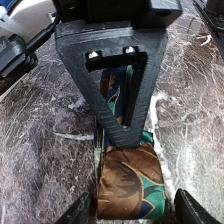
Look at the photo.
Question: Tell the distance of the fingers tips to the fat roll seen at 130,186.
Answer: 1.7 cm

